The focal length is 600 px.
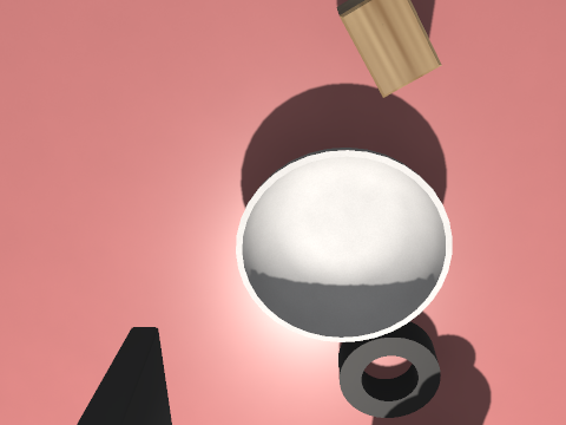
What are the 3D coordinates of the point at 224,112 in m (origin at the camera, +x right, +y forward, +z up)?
(-0.028, 0.293, 0.048)

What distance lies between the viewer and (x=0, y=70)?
0.29m

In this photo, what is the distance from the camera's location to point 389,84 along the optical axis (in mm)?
246

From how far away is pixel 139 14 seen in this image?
10.89 inches

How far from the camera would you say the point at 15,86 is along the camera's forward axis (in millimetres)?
294

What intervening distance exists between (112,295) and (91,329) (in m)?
0.03

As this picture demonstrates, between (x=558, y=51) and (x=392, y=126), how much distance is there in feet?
0.28

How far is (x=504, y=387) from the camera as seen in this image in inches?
13.93

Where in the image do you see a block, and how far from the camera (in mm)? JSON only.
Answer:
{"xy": [389, 41], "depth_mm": 239}

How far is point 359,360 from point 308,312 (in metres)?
0.04

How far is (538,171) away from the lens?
0.30 meters

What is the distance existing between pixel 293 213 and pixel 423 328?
0.10 metres

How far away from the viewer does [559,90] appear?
0.28m

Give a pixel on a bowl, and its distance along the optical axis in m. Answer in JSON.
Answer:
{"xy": [343, 244], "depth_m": 0.315}

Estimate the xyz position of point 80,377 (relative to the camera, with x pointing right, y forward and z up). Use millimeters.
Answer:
(-120, 365, -98)

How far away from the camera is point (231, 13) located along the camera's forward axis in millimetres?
274
